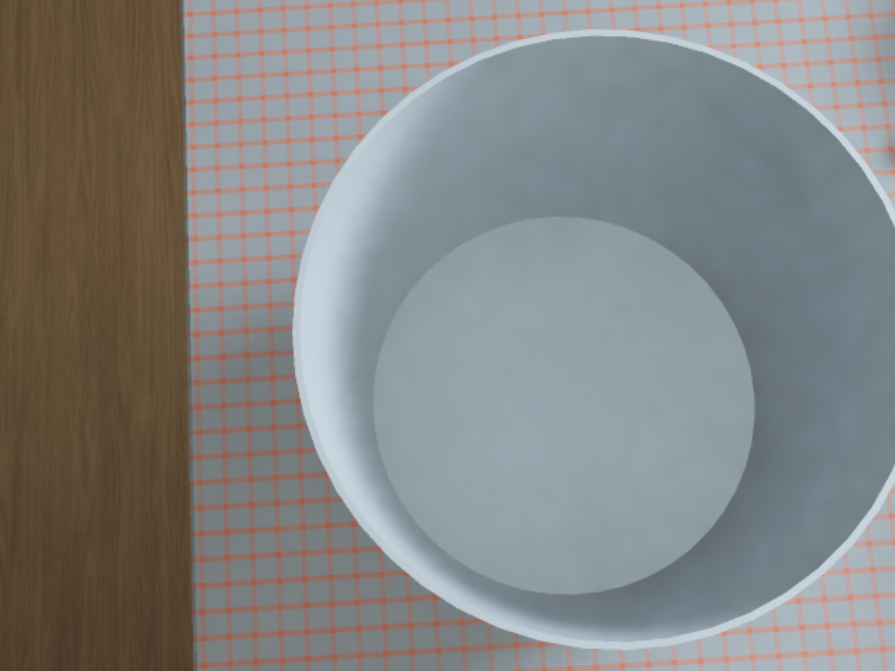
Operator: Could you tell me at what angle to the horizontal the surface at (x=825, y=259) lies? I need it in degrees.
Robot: Approx. 88 degrees.
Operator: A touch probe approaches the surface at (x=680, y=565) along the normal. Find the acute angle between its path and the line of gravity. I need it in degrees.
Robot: Approx. 80 degrees.
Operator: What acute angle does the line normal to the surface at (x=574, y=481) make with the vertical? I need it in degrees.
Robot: Approx. 0 degrees.
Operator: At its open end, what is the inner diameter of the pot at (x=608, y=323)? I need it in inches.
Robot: Approx. 7 in.
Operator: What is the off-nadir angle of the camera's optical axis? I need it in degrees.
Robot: Approx. 11 degrees.
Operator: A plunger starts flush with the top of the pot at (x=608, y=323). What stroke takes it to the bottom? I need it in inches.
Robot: Approx. 6 in.
